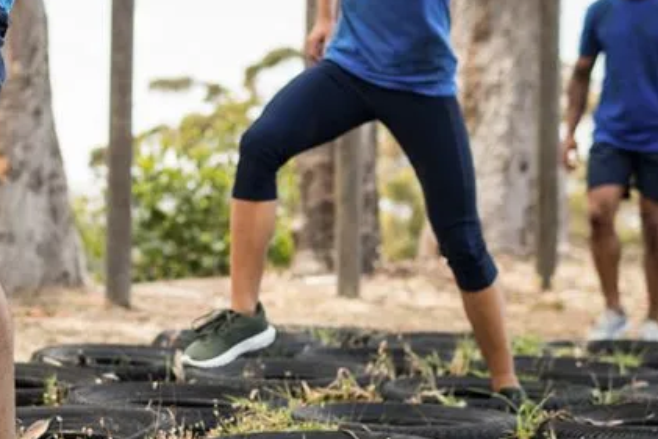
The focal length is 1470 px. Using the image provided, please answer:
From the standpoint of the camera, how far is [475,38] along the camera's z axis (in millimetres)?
15422

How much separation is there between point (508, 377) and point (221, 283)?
732 cm

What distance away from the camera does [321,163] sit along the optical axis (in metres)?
12.6

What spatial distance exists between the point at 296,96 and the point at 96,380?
1.26 meters

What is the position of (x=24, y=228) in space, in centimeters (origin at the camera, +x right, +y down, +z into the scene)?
(-209, 6, 992)

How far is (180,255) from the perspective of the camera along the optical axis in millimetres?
14075

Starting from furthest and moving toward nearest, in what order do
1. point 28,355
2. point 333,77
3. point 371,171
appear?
point 371,171 > point 28,355 > point 333,77

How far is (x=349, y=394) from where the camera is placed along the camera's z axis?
5.30m

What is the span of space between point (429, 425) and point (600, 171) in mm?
3795

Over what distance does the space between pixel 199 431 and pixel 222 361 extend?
3.15 ft

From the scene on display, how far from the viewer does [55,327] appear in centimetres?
820

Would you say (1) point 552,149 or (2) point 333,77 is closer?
(2) point 333,77

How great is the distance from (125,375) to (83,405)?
111 cm

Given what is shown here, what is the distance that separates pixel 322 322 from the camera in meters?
9.29

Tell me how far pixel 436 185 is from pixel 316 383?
0.92 m

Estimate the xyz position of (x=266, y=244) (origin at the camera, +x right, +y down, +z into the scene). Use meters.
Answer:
(-0.23, 0.09, 5.49)

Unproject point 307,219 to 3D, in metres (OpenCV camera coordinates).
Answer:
(-0.19, 0.00, 12.75)

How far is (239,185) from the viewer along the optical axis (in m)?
5.41

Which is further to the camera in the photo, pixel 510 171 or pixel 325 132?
pixel 510 171

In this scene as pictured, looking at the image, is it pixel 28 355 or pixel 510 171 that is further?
pixel 510 171

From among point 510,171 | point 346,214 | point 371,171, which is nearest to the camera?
point 346,214

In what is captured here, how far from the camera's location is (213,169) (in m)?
14.2

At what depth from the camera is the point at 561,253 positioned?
15913mm
